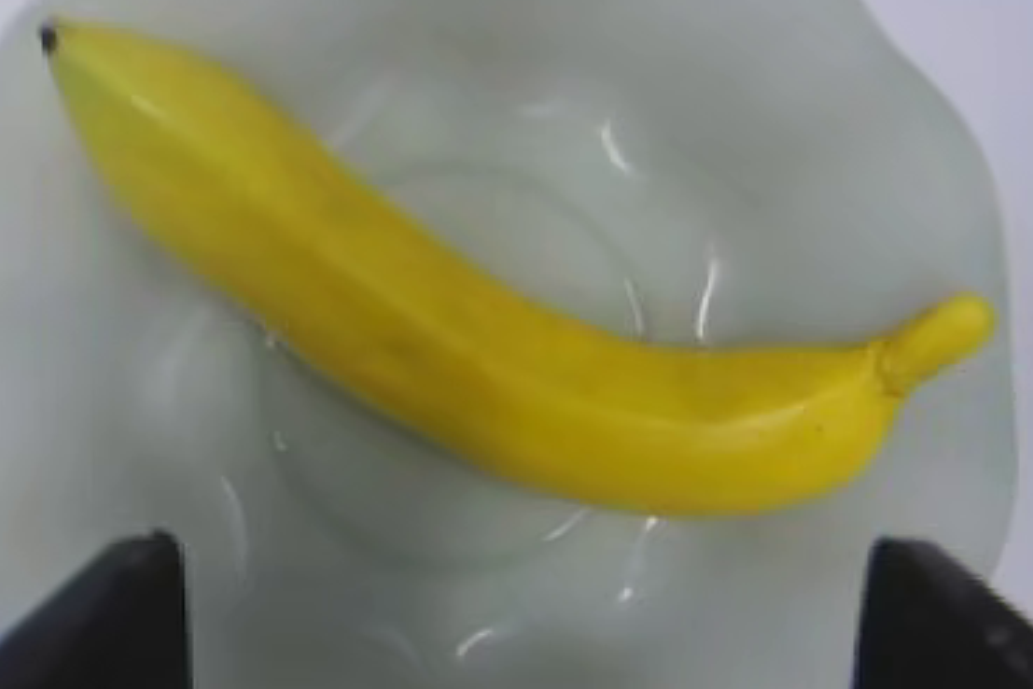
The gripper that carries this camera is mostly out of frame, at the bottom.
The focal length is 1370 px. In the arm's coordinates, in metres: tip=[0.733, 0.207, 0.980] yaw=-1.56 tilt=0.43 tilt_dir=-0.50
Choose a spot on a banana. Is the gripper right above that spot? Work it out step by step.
Banana: at (466, 334)
Where the gripper would land: (316, 427)
Gap right in the image ≈ 0.027 m
Gap up in the image ≈ 0.023 m
Image right, in the arm's axes = (cos(yaw), sin(yaw)) = (cos(-1.56), sin(-1.56)) = (0.011, -1.000)
Image up, in the arm's axes = (-sin(yaw), cos(yaw)) = (1.000, 0.011)
Move = gap right × image right + gap up × image up = 0.027 × (0.011, -1.000) + 0.023 × (1.000, 0.011) = (0.023, -0.027) m
Goal = tip + move = (0.733, 0.207) + (0.023, -0.027) = (0.756, 0.180) m
Distance to move = √(0.023² + (-0.027)²) = 0.035 m
Lined up (within 0.02 m)? 0.035 ≥ 0.02, so no
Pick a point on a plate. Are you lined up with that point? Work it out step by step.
Plate: at (771, 68)
Where the gripper would land: (316, 427)
Gap right in the image ≈ 0.091 m
Gap up in the image ≈ 0.079 m
Image right, in the arm's axes = (cos(yaw), sin(yaw)) = (cos(-1.56), sin(-1.56)) = (0.011, -1.000)
Image up, in the arm's axes = (-sin(yaw), cos(yaw)) = (1.000, 0.011)
Move = gap right × image right + gap up × image up = 0.091 × (0.011, -1.000) + 0.079 × (1.000, 0.011) = (0.080, -0.090) m
Goal = tip + move = (0.733, 0.207) + (0.080, -0.090) = (0.813, 0.117) m
Distance to move = √(0.080² + (-0.090)²) = 0.120 m
Lined up (within 0.02 m)? 0.120 ≥ 0.02, so no
